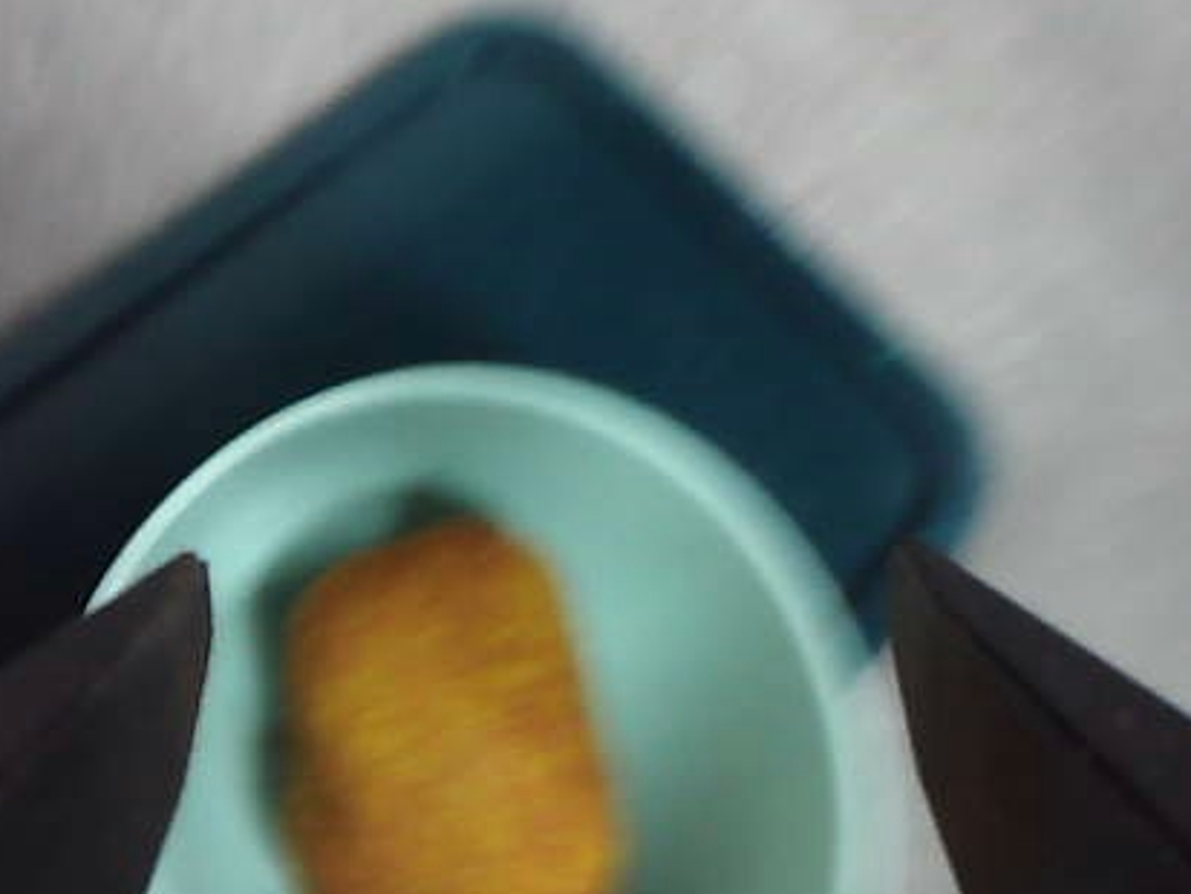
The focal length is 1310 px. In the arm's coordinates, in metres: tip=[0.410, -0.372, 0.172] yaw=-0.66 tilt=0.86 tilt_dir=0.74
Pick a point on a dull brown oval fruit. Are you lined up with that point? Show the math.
Dull brown oval fruit: pixel (454, 831)
Going straight down, the gripper lands at: (442, 741)
Offset right in the image: about 0.003 m
Offset up in the image: about -0.013 m
Image right, in the arm's axes = (cos(yaw), sin(yaw)) = (cos(-0.66), sin(-0.66)) = (0.790, -0.613)
Image up, in the arm's axes = (-sin(yaw), cos(yaw)) = (0.613, 0.790)
Move = offset right * image right + offset up * image up = 0.003 * (0.790, -0.613) + (-0.013) * (0.613, 0.790) = (-0.006, -0.012) m
New position = tip + move = (0.410, -0.372) + (-0.006, -0.012) = (0.404, -0.384) m
Length of the move = sqrt((-0.006)^2 + (-0.012)^2) = 0.013 m
Lined up (within 0.02 m)? 0.013 < 0.02, so yes
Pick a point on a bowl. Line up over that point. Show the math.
Bowl: pixel (754, 771)
Going straight down, the gripper lands at: (442, 741)
Offset right in the image: about 0.052 m
Offset up in the image: about -0.003 m
Image right, in the arm's axes = (cos(yaw), sin(yaw)) = (cos(-0.66), sin(-0.66)) = (0.790, -0.613)
Image up, in the arm's axes = (-sin(yaw), cos(yaw)) = (0.613, 0.790)
Move = offset right * image right + offset up * image up = 0.052 * (0.790, -0.613) + (-0.003) * (0.613, 0.790) = (0.039, -0.034) m
New position = tip + move = (0.410, -0.372) + (0.039, -0.034) = (0.449, -0.406) m
Length of the move = sqrt(0.039^2 + (-0.034)^2) = 0.052 m
Lined up already (within 0.02 m)? 0.052 >= 0.02, so no
